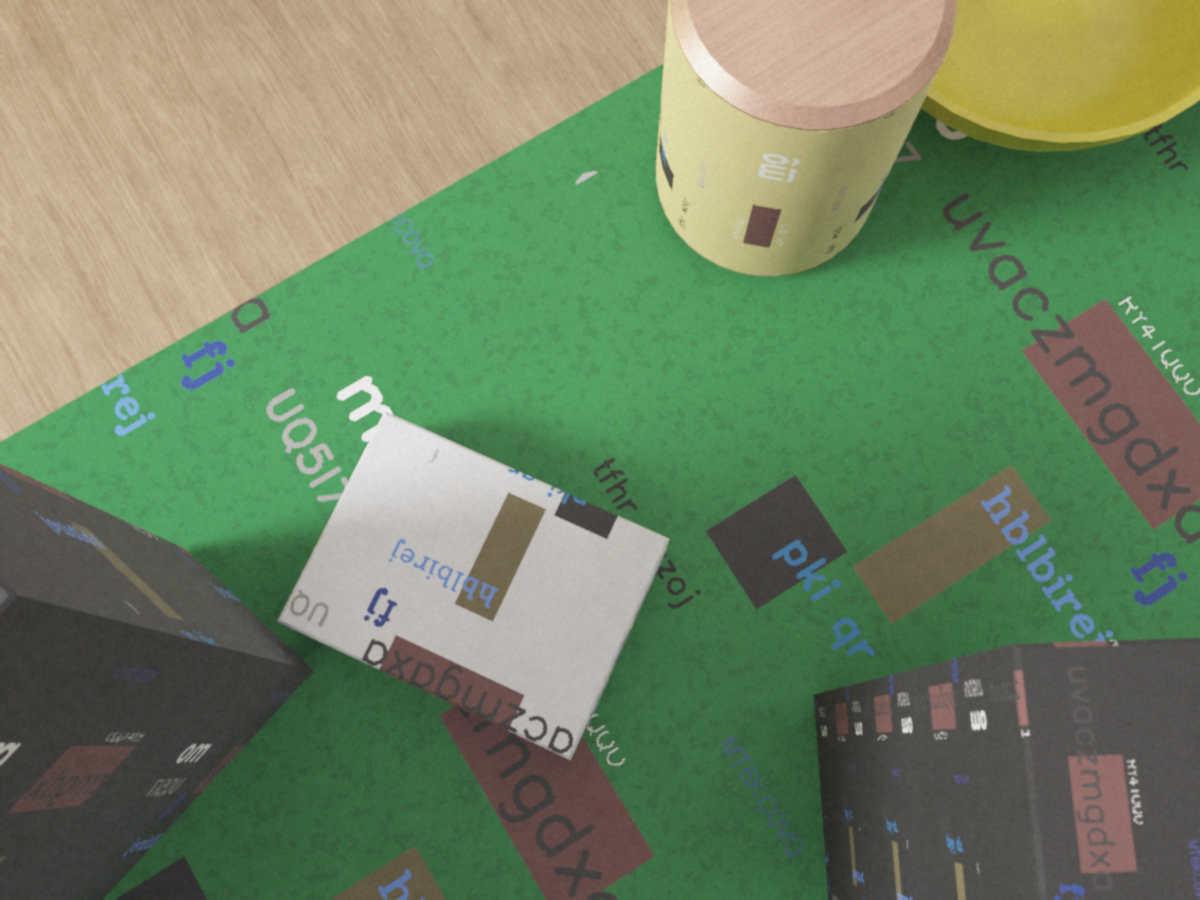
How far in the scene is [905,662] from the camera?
0.390 meters

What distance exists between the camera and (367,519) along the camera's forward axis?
374 mm

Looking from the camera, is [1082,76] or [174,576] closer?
[174,576]

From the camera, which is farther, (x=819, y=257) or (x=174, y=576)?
(x=819, y=257)

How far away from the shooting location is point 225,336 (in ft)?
1.365

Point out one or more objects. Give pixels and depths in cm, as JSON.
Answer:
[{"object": "box", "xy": [476, 584], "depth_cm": 36.9}]

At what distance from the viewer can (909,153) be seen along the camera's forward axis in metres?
0.429

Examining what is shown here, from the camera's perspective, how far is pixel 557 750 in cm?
35.8

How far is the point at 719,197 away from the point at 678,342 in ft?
0.197

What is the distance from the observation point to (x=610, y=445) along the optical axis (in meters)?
0.406

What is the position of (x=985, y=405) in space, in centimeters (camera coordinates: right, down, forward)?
(12.6, -1.4, 40.8)

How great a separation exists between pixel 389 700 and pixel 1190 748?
25.4cm

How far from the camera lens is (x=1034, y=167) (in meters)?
0.427

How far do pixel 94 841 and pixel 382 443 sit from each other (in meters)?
0.134

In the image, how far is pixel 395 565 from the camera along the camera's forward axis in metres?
0.370

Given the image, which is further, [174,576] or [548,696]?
[548,696]

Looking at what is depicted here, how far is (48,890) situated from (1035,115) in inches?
15.06

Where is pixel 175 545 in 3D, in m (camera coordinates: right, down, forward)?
(-0.131, 0.030, 0.388)
